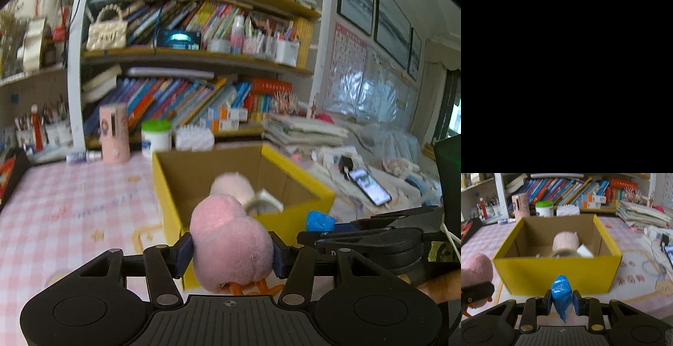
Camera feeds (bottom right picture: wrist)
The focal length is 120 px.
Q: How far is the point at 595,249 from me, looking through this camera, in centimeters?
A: That's 37.2 centimeters.
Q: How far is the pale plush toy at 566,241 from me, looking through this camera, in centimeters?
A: That's 32.5 centimeters.
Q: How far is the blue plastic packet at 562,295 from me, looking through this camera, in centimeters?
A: That's 11.7 centimeters.
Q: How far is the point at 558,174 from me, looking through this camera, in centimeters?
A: That's 56.8 centimeters.
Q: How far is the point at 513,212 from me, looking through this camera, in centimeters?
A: That's 66.4 centimeters.
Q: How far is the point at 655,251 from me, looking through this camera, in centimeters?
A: That's 40.7 centimeters.
